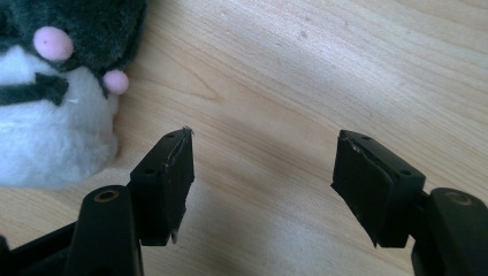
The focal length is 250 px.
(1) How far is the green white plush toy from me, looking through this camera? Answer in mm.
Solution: 83 millimeters.
